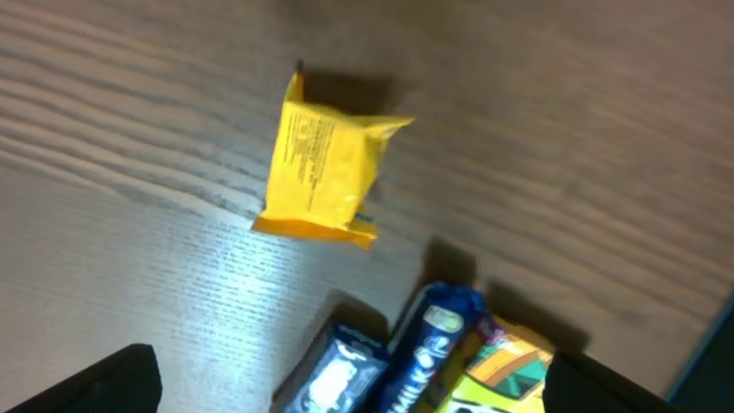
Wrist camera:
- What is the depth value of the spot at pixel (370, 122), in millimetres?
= 192
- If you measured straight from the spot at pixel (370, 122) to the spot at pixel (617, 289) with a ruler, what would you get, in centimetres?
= 18.9
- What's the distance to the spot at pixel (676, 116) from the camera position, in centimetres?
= 23.7
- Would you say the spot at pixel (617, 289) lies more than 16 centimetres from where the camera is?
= Yes
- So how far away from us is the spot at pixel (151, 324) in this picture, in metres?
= 0.250
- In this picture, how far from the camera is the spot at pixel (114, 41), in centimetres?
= 20.2
